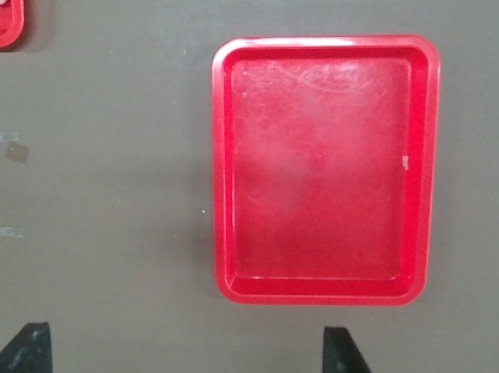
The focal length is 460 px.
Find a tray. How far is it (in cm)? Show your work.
Pixel: (327, 121)
Endpoints: (326, 38), (326, 304)
Size in pixels = 304 - 38 = 266 px
Physical size ≈ 32.7 cm
Distance from the camera = focal length · physical size / size in pixels = 460 · 32.7 / 266 = 56.5 cm
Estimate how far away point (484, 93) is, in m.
0.56
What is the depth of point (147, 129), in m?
0.59
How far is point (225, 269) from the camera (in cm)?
59.1
